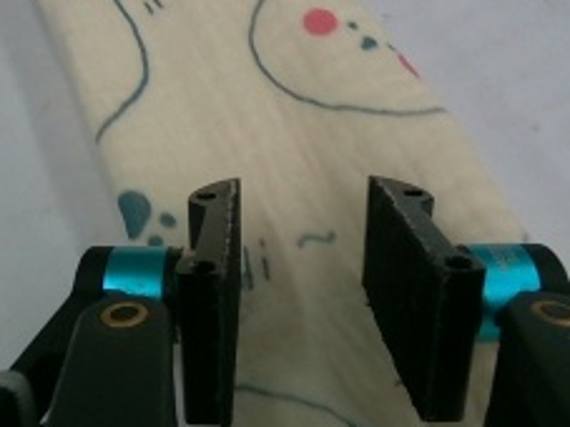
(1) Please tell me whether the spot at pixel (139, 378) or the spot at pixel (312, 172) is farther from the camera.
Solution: The spot at pixel (312, 172).
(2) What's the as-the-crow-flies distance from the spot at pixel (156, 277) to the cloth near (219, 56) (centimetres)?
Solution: 7.0 cm.
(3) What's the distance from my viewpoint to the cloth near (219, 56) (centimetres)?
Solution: 13.0 cm.
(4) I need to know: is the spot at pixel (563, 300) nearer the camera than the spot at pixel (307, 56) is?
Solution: Yes.
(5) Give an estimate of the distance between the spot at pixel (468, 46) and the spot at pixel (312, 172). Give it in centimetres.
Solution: 7.0 cm.
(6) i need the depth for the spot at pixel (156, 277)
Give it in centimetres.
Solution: 7.7 cm.
